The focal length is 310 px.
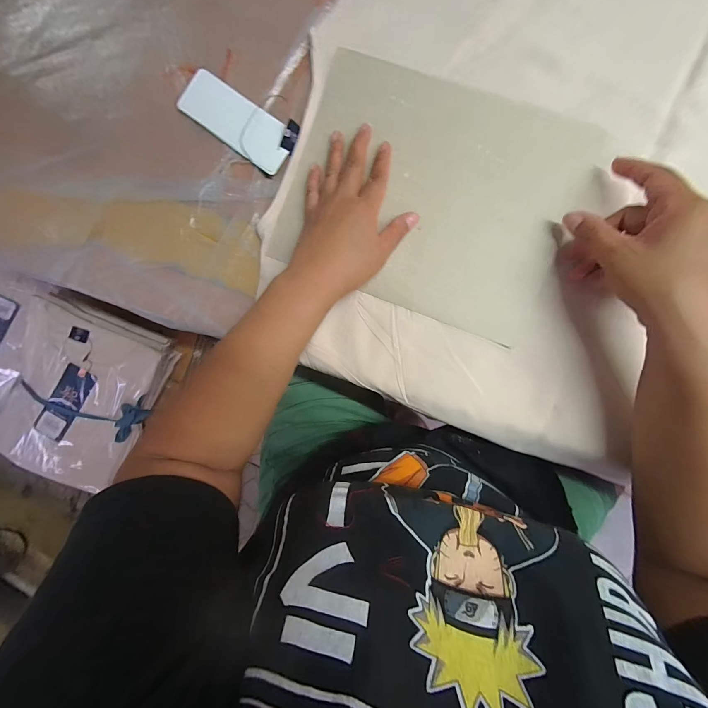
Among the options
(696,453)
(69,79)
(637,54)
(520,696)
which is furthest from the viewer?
(69,79)

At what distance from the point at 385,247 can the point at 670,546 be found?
12.23 inches

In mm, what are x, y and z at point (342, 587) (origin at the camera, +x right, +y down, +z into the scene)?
(-6, 121, 163)

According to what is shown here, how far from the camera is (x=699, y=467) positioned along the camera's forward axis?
0.691ft

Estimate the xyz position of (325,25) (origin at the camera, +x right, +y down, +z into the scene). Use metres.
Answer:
(-0.026, -0.300, 0.281)

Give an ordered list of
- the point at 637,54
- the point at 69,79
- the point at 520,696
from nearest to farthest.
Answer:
the point at 520,696
the point at 637,54
the point at 69,79

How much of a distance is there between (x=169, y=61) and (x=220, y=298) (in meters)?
0.24

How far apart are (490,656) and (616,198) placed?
33.9 cm

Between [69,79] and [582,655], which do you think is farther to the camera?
[69,79]

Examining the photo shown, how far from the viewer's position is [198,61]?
305 mm

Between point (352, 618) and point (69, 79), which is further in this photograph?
point (69, 79)

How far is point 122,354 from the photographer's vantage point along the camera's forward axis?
1.501ft

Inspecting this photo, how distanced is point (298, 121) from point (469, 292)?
22.9cm

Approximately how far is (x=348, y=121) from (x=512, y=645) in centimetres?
39.8

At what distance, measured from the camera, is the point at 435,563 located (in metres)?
0.19

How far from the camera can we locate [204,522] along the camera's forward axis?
0.812 ft

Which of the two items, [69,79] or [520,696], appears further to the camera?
[69,79]

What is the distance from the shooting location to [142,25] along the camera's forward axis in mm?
304

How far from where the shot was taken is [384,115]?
28.7 cm

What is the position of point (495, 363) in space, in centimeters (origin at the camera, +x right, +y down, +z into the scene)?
(13.0, 0.9, 28.7)

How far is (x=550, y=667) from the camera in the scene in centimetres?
14.9

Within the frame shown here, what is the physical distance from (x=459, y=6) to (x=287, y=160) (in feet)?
0.65

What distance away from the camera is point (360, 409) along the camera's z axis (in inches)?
17.68
